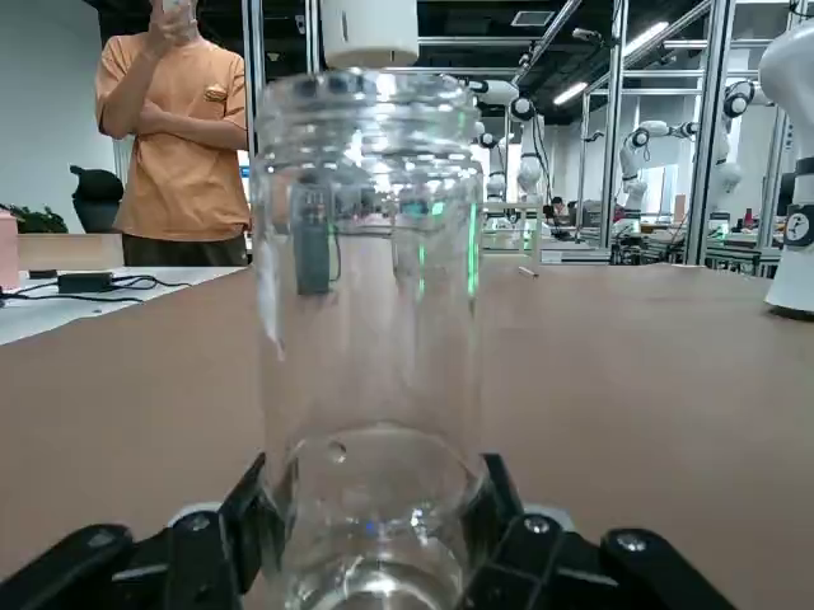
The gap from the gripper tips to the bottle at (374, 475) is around 1.7 in.
